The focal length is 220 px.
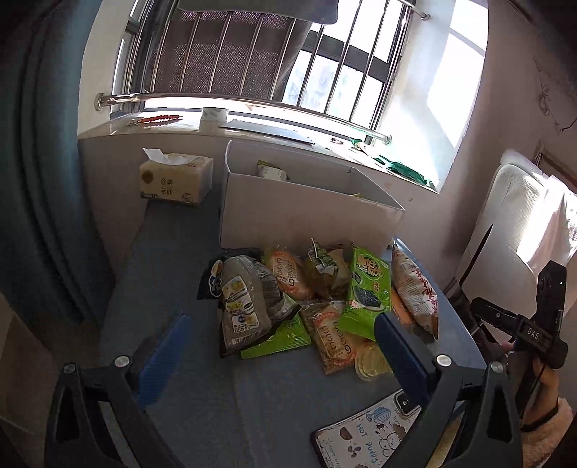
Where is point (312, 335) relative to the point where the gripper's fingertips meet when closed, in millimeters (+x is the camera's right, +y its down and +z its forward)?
(32, 62, 104)

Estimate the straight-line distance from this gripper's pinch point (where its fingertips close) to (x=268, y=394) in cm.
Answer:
11.4

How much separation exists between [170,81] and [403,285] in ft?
3.395

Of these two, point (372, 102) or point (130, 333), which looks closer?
point (130, 333)

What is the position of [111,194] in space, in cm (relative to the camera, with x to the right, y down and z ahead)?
(-46.2, -14.6, 44.8)

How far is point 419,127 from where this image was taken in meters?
0.727

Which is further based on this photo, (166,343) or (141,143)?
(141,143)

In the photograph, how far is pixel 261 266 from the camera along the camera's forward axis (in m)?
0.218

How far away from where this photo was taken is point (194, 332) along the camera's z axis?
0.211 meters

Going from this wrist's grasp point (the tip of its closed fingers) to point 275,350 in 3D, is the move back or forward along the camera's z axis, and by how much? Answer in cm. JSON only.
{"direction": "forward", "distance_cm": 8.6}

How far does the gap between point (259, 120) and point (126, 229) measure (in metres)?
0.690

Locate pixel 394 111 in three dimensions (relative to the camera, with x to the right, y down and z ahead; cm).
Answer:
(55.9, -70.4, 86.3)

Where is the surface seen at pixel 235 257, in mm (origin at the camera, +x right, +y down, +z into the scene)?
(-45, 8, 200)

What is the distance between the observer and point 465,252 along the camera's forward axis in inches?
28.13

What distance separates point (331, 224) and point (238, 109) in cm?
78.8

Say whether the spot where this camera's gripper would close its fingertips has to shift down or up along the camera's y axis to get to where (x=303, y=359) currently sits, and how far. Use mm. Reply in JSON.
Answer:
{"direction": "down", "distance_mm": 84}

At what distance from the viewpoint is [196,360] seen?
0.187 metres

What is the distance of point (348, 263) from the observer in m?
0.304

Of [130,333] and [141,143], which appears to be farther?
[141,143]

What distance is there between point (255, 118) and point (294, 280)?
87.6cm

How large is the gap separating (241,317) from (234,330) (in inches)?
0.55

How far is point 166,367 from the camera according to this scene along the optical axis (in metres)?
0.072

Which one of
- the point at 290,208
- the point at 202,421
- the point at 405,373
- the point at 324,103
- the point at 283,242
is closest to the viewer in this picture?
the point at 405,373

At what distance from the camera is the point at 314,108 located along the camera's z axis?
2.707 feet

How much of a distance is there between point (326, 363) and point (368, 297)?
0.096 meters

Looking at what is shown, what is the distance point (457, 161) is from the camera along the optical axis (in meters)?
0.589

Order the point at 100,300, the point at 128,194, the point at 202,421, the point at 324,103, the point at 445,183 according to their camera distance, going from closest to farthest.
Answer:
the point at 202,421 < the point at 128,194 < the point at 100,300 < the point at 445,183 < the point at 324,103
